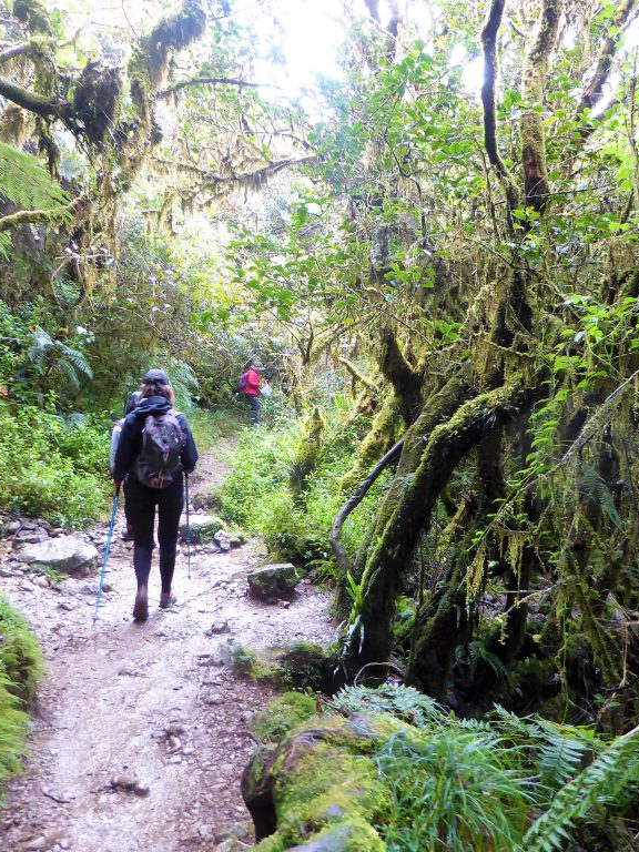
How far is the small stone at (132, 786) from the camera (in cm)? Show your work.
Endpoints: (109, 782), (150, 790)
Actual size ≈ 26.2 cm
Size in the image = √((150 - 109)² + (790 - 782)²) = 42 px
Focal length ≈ 560 px
Distance = focal length · actual size / size in the image = 560 · 26.2 / 42 = 349.3 cm
